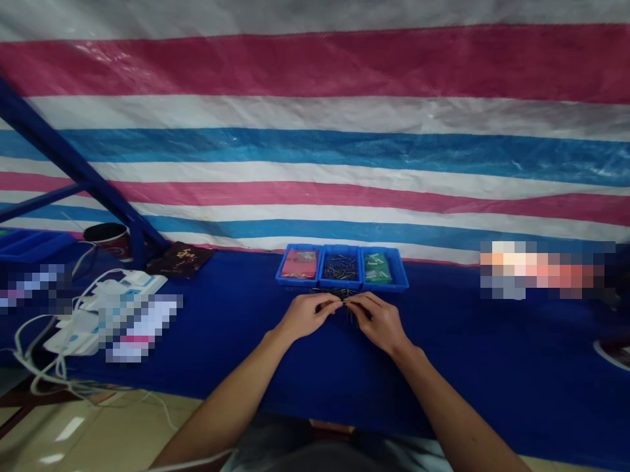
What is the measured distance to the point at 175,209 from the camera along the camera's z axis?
0.496 meters

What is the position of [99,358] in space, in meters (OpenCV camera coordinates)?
(-0.393, 0.294, 0.366)

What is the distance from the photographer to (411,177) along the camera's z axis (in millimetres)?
387

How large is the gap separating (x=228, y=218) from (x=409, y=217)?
0.443m

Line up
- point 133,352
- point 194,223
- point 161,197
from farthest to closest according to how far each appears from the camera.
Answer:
point 194,223, point 161,197, point 133,352

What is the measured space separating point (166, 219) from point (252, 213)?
24.9cm

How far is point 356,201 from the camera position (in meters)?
0.477

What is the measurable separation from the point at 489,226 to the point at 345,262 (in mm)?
343

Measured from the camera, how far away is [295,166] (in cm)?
41.4

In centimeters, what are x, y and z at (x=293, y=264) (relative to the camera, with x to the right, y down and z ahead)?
(-5.2, 9.3, 49.6)

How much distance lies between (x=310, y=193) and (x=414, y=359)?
445 millimetres

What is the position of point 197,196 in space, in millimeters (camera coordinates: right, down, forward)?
(-272, -121, 468)

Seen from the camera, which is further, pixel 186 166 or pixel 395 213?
pixel 395 213

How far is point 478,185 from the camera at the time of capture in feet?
1.222

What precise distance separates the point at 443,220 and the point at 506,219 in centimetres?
12.0

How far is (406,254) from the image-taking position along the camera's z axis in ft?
1.835

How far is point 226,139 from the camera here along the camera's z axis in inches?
15.03

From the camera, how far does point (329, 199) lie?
0.479 m

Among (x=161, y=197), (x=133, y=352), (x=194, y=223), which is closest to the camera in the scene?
(x=133, y=352)

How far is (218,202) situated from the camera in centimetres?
48.2

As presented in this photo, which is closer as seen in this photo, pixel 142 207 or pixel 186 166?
pixel 186 166

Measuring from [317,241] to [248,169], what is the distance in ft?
0.921

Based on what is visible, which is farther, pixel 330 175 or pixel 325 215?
pixel 325 215
